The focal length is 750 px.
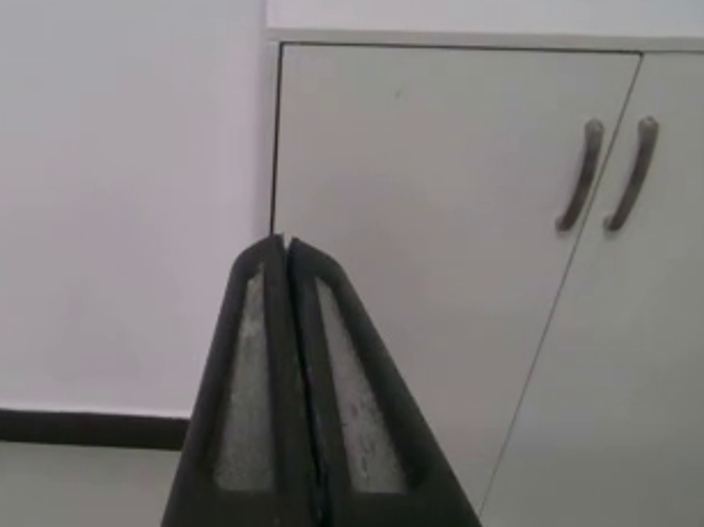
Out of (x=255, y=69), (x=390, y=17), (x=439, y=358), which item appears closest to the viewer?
(x=390, y=17)

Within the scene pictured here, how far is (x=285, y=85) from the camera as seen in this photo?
1.948 ft

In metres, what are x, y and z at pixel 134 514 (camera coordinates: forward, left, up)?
(1.182, 0.359, -0.415)

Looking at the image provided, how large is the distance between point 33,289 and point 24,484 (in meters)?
0.36

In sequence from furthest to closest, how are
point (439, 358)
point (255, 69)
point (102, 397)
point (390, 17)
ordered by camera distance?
1. point (102, 397)
2. point (255, 69)
3. point (439, 358)
4. point (390, 17)

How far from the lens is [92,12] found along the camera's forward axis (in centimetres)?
85.3

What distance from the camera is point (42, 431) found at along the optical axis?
1.24 metres

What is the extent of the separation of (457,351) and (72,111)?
21.86 inches

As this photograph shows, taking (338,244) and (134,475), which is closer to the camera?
(338,244)

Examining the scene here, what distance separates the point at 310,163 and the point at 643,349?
408 millimetres

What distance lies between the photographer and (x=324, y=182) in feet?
2.14

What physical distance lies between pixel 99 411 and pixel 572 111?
93.2 centimetres

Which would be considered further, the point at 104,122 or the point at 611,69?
the point at 104,122

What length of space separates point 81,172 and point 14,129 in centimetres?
10.2

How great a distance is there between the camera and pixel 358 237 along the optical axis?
0.69m

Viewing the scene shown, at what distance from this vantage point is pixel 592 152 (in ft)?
2.17

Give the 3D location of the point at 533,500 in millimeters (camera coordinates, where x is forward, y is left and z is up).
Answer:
(965, -219, -295)

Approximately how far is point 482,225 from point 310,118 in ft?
0.63

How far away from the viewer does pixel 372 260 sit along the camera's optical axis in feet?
2.33

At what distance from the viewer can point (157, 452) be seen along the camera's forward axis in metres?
1.28

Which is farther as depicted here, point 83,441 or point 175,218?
point 83,441

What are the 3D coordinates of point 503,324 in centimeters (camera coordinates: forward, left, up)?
(77.8, -14.5, -6.1)

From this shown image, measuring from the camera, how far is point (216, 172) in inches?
39.18
